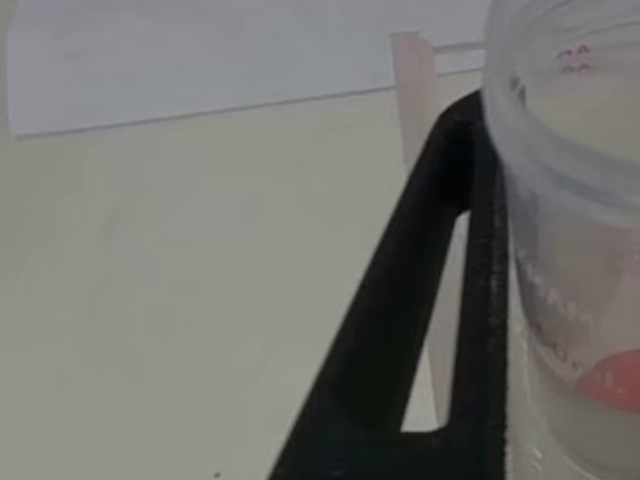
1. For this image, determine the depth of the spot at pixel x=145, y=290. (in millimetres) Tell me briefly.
The depth of the spot at pixel x=145, y=290 is 233 mm.
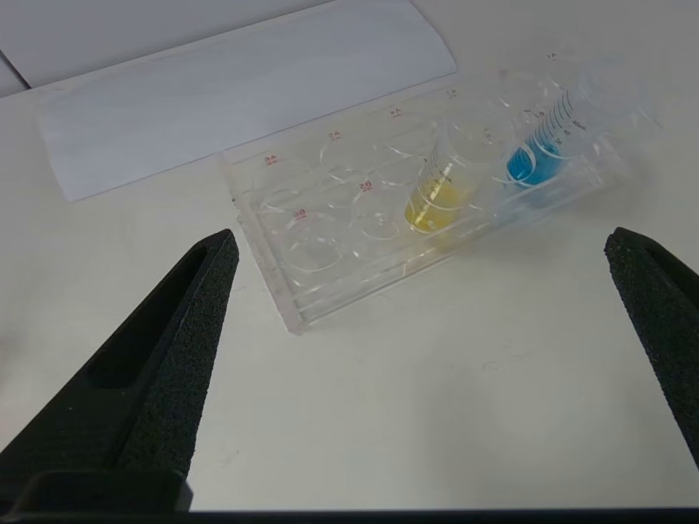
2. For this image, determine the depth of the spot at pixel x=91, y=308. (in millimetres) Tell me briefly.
The depth of the spot at pixel x=91, y=308 is 289 mm.
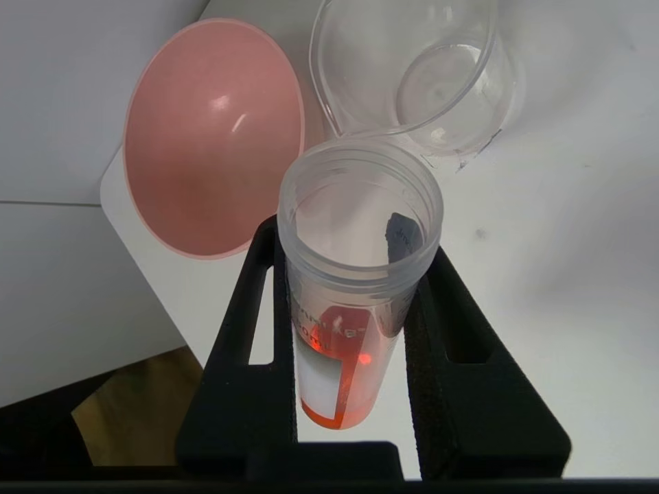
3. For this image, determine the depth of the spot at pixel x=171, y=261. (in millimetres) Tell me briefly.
The depth of the spot at pixel x=171, y=261 is 397 mm.
